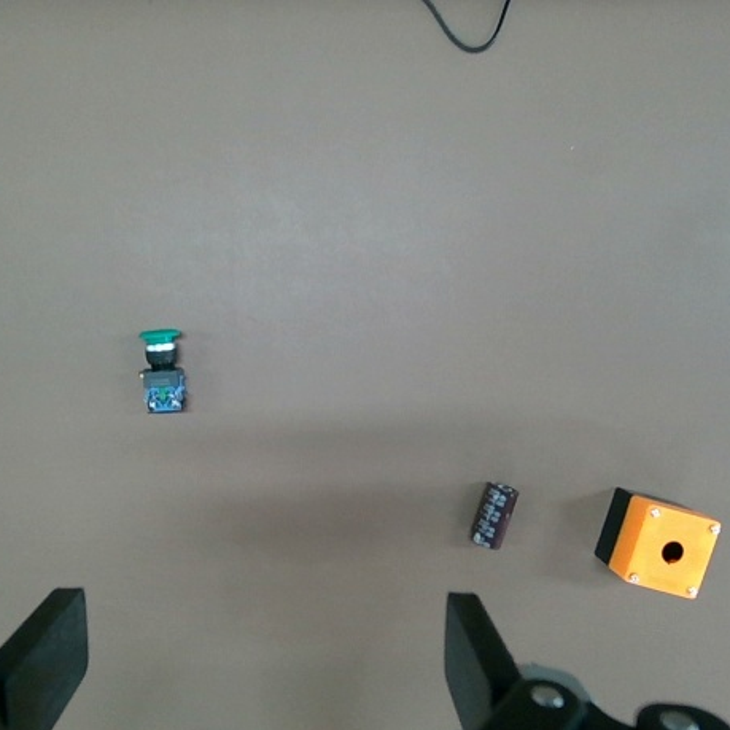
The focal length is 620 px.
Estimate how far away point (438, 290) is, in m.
0.605
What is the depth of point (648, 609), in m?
0.644
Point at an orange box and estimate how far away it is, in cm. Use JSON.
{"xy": [656, 544], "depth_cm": 57.6}
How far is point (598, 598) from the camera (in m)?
0.642
